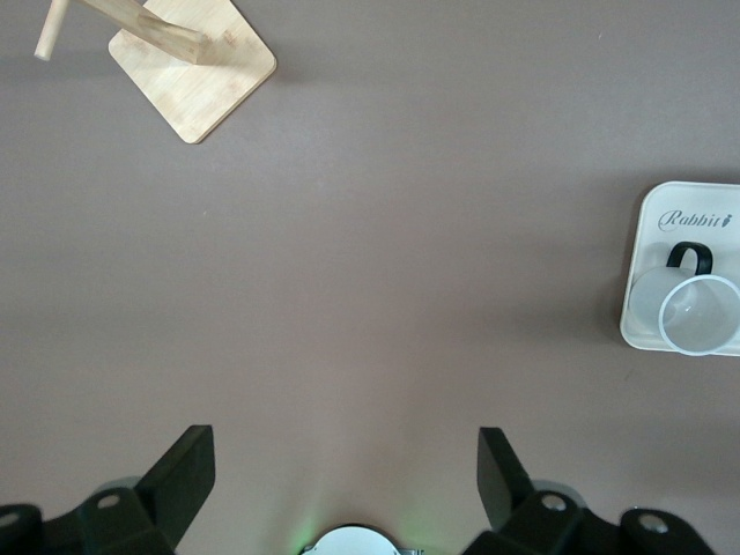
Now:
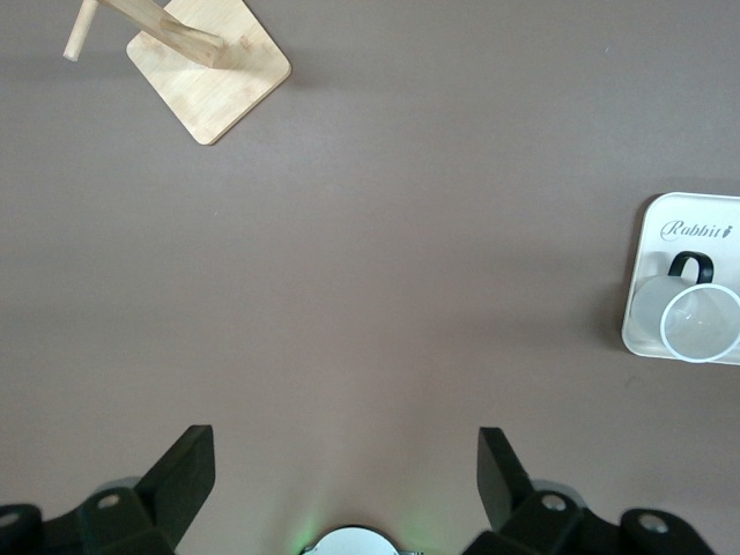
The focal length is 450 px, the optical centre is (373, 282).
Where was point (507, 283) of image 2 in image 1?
[502, 278]
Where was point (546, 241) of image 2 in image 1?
[541, 234]
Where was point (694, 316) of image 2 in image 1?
[693, 308]
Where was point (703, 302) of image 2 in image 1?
[702, 293]
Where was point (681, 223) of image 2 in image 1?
[679, 213]
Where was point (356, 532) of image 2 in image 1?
[356, 531]
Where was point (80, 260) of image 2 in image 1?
[69, 264]
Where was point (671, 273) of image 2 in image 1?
[669, 264]
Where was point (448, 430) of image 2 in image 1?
[445, 428]
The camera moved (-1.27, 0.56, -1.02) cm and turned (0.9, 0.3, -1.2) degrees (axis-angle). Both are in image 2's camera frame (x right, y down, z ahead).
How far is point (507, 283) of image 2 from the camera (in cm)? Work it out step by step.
In image 1: (502, 278)
Lens distortion: small
With the camera's turn undone = (502, 278) rotated by (-0.9, -0.3, 1.2) degrees = (499, 288)
Shift in x = 499 - 507 = -8 px, too small to triangulate
Estimated depth ≈ 61.3 cm
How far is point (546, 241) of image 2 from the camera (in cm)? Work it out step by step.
In image 1: (541, 234)
Lens distortion: small
With the camera's turn undone = (541, 234) rotated by (-0.9, -0.3, 1.2) degrees = (539, 245)
Shift in x = 539 - 546 = -7 px, too small to triangulate
Estimated depth ≈ 59.9 cm
